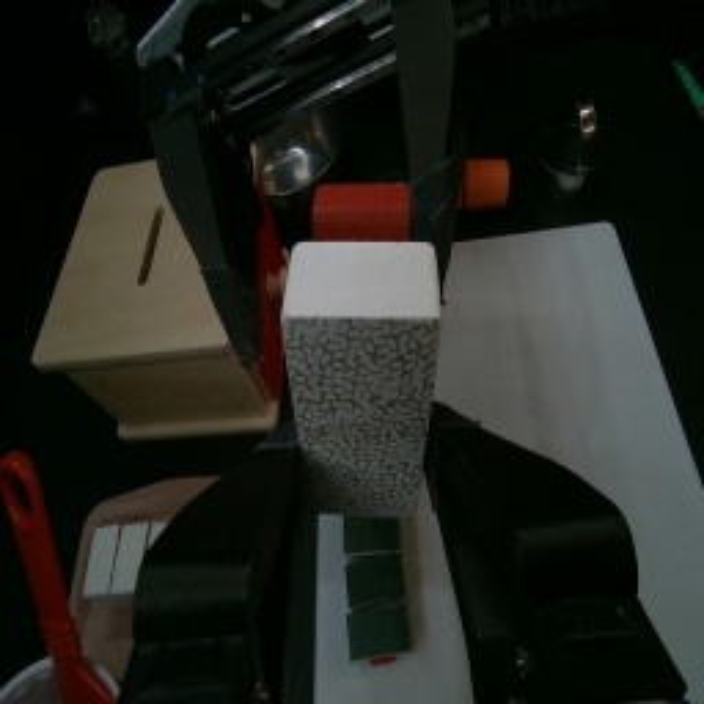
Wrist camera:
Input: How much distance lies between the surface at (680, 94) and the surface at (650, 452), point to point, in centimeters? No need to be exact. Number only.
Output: 33
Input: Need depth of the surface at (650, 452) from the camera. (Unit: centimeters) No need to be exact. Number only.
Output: 32
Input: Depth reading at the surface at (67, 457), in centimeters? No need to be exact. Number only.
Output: 39
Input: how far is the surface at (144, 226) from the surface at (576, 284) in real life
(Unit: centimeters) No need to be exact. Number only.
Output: 37
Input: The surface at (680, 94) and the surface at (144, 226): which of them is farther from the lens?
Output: surface at (680, 94)
